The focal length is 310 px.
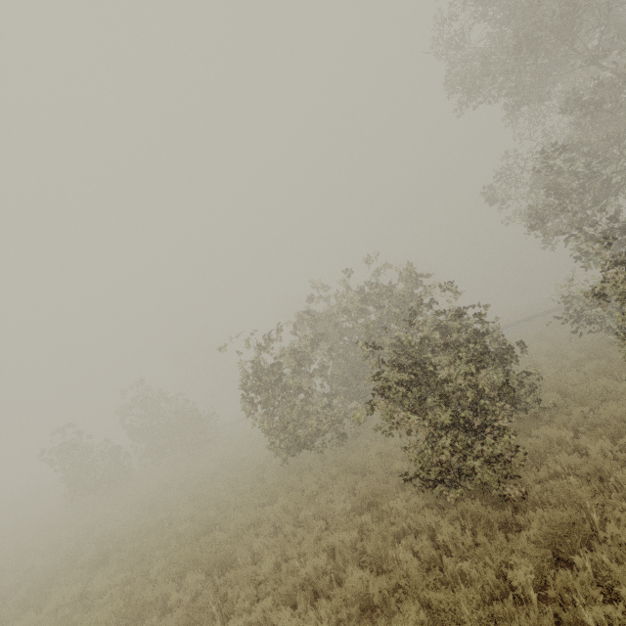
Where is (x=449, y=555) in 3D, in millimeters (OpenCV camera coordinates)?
(2541, 4508, 5828)

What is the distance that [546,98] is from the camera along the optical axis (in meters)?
13.5

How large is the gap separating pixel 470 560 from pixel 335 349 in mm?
10281

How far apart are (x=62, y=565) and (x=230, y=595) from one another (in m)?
10.4

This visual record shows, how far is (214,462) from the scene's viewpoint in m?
19.5

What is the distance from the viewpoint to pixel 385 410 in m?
6.06

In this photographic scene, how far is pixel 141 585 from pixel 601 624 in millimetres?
9910

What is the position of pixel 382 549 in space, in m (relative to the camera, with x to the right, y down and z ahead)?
(1.38, 4.67, 6.18)

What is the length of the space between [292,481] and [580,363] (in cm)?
1206

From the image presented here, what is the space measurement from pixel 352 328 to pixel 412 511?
9.02 m

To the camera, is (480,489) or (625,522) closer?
(625,522)

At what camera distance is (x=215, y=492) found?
43.1ft

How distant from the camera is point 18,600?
10219 mm

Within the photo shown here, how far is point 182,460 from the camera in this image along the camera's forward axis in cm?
2486

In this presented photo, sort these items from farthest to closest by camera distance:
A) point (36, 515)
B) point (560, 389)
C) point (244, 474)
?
point (36, 515) → point (244, 474) → point (560, 389)

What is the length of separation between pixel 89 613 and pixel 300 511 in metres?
5.83

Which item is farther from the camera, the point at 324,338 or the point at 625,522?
the point at 324,338

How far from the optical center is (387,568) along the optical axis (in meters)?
5.93

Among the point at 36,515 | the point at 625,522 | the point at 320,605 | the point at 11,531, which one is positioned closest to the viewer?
the point at 625,522

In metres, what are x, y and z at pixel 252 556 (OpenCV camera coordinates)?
(-1.51, 6.09, 7.85)

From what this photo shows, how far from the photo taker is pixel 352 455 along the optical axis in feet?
37.0

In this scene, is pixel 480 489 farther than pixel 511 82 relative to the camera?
No
